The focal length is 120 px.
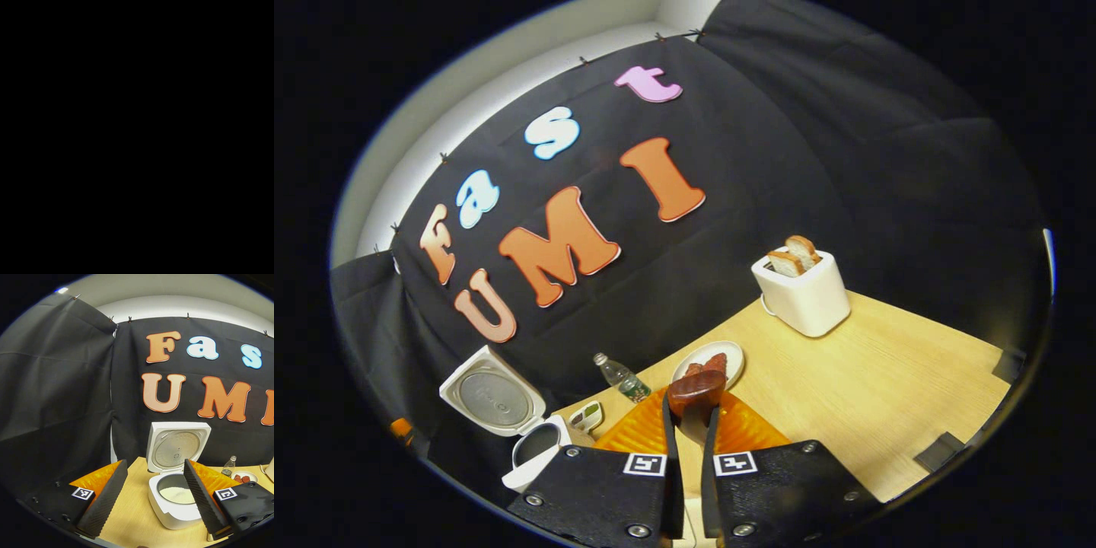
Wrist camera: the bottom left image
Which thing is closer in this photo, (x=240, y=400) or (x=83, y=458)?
(x=240, y=400)

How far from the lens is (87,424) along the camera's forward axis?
77.7 centimetres

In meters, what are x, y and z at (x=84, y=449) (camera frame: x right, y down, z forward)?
(-0.371, 0.292, 0.739)

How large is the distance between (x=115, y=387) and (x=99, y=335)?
539 millimetres

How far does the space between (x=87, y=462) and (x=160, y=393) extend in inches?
30.03

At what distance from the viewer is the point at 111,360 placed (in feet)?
3.166

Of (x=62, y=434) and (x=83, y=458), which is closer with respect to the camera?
(x=62, y=434)

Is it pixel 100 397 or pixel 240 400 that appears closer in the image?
pixel 240 400

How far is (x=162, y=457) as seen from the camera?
1.308 ft

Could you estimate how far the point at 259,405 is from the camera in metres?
0.515

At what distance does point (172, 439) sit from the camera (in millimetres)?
372

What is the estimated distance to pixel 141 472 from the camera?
64.5 centimetres

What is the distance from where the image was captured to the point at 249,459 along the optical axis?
54.9 centimetres

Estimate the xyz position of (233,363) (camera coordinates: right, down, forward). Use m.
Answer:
(0.636, -0.380, 0.576)

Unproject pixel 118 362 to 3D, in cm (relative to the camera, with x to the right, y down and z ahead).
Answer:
(-17.1, -46.5, 94.6)

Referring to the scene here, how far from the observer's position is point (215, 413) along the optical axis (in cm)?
66.6

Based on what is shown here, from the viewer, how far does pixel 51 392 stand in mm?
521

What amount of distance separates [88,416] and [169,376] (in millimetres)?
631

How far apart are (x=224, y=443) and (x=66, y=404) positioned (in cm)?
104.7

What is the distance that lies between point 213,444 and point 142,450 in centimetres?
58.1

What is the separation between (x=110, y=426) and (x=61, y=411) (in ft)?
1.584
